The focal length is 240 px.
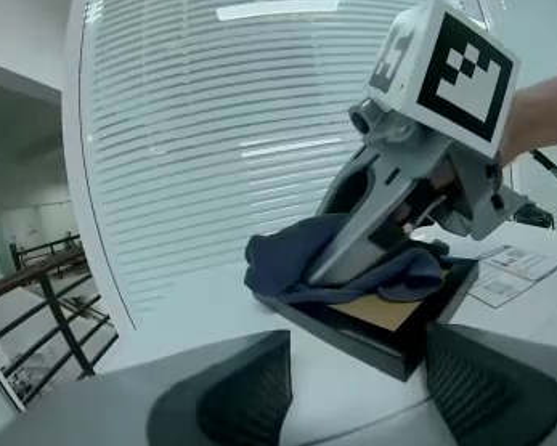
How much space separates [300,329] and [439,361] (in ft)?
0.305

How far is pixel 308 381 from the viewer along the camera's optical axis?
11.4 centimetres

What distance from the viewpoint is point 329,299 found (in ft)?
0.470

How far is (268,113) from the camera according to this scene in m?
0.496

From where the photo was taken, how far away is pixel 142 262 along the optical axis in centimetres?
54.6

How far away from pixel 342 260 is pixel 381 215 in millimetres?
36

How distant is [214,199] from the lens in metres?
0.530

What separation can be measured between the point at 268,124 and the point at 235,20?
10.26 inches

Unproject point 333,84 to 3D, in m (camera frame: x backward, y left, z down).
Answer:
(-0.479, -0.107, -0.310)

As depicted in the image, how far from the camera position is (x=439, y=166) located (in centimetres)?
11.2

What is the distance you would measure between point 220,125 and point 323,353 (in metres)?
0.491

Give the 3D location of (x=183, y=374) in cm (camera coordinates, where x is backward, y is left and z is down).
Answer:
(-6.1, 2.7, 3.9)

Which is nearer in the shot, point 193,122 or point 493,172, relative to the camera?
point 493,172

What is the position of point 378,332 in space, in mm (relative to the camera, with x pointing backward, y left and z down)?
(-115, -49, 60)

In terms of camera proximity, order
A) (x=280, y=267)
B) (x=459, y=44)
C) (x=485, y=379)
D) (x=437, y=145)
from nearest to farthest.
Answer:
(x=485, y=379)
(x=459, y=44)
(x=437, y=145)
(x=280, y=267)

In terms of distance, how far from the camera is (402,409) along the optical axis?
78 millimetres

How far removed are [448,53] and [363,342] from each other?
6.03 inches

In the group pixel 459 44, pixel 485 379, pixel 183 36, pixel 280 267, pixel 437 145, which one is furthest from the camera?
pixel 183 36

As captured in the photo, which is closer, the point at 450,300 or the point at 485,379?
the point at 485,379

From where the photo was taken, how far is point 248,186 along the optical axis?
526mm

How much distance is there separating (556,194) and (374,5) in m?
0.884

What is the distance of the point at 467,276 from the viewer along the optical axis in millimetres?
125
